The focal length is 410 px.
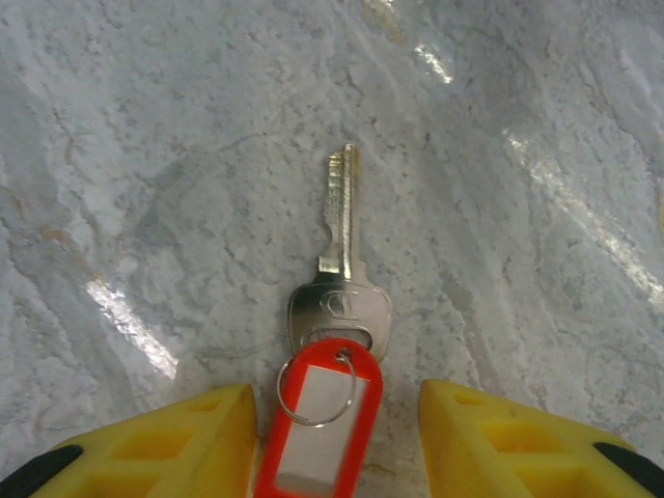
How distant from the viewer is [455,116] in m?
0.100

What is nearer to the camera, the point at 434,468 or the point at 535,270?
the point at 434,468

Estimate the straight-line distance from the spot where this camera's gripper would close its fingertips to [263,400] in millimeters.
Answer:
18

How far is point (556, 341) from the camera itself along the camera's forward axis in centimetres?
9.9

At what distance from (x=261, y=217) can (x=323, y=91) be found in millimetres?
34

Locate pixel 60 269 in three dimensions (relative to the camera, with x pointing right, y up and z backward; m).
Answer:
(-0.063, -0.005, -0.093)

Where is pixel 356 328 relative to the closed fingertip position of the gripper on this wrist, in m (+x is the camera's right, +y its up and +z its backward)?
(0.004, 0.017, -0.001)

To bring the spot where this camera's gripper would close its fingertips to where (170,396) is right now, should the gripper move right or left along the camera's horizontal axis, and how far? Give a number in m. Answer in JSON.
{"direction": "left", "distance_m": 0.039}

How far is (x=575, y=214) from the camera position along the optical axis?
3.96 inches

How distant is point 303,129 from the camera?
0.098m

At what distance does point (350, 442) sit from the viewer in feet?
0.300

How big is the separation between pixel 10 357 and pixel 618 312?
145 mm

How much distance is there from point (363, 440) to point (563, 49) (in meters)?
0.108

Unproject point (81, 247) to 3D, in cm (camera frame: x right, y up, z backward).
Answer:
(-5.9, 0.0, -9.4)

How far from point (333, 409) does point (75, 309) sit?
0.064 metres

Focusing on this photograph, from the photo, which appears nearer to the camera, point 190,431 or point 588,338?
point 190,431

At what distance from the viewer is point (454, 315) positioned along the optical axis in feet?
0.320

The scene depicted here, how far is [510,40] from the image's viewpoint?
0.102 metres

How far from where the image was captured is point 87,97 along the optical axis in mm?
95

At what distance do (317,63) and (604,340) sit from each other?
9.8 centimetres

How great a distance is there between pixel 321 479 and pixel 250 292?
0.046 meters

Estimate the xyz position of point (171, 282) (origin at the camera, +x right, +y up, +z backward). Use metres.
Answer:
(-0.038, -0.008, -0.094)

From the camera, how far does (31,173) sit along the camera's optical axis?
9.4 cm
